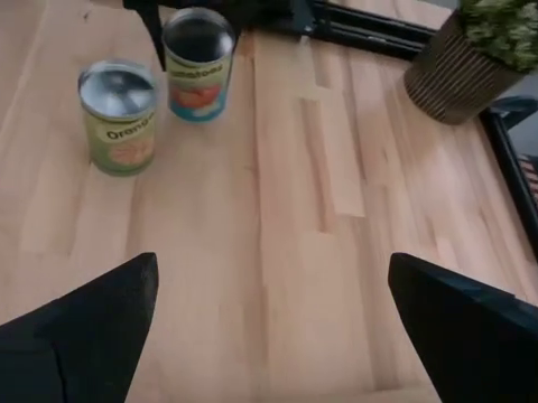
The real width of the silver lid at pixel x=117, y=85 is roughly 6 centimeters.
